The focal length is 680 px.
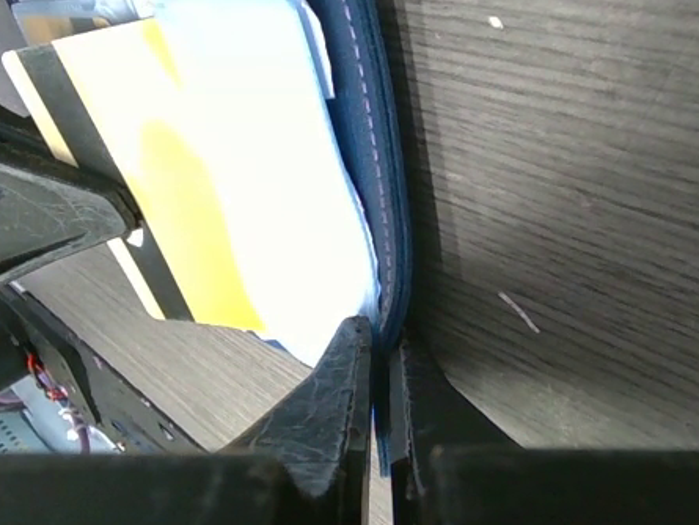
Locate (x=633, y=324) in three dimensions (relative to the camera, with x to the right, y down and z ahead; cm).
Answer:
(4.4, 1.0, 10.2)

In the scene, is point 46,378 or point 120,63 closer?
point 120,63

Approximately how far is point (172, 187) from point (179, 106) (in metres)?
0.03

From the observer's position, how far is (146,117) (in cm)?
16.1

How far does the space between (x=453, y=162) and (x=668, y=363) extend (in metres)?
0.05

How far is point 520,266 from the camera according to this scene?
0.11 meters

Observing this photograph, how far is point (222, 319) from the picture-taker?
19.4cm

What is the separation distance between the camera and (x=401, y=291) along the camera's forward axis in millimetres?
132

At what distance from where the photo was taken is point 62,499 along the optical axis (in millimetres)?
34

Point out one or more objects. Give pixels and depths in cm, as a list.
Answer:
- yellow card (175, 181): 17.0 cm

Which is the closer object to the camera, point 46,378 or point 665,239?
point 665,239

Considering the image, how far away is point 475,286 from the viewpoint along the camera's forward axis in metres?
0.12

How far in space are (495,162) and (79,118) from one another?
116 mm

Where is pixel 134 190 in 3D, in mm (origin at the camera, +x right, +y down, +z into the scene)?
(-57, -19, 185)

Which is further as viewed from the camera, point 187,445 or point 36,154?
point 187,445

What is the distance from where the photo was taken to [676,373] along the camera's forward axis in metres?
0.10

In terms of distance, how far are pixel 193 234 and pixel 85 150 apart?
0.04 m

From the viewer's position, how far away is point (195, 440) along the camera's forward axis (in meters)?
0.34
